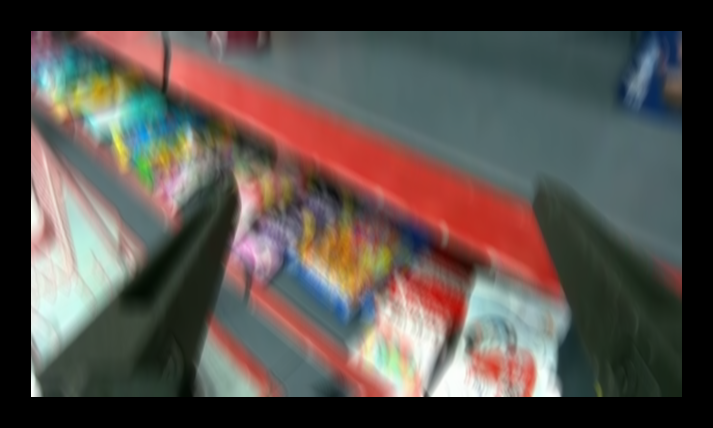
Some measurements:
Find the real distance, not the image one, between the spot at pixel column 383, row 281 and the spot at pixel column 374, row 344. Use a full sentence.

A straight line from the spot at pixel column 383, row 281 to the spot at pixel column 374, row 344 would be 4.5 inches long.

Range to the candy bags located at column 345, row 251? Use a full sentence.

The camera sees the candy bags located at column 345, row 251 at a depth of 27.2 inches.

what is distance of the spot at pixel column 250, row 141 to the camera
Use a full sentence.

The photo places the spot at pixel column 250, row 141 at a depth of 40.1 inches.

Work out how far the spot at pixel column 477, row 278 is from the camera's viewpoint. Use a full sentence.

The range from the camera to the spot at pixel column 477, row 278 is 23.6 inches.

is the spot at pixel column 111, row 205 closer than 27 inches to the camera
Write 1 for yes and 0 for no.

0

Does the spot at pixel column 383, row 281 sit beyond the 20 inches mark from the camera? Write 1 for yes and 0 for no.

1

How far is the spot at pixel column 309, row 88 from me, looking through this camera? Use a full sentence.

By my estimate, the spot at pixel column 309, row 88 is 12.7 inches from the camera.

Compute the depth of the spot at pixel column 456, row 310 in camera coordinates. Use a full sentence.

In this image, the depth of the spot at pixel column 456, row 310 is roughly 23.2 inches.

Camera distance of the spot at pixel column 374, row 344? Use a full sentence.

The camera is separated from the spot at pixel column 374, row 344 by 23.1 inches.

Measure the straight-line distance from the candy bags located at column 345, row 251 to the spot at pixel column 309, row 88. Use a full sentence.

Going straight from the candy bags located at column 345, row 251 to the spot at pixel column 309, row 88 covers 16.1 inches.

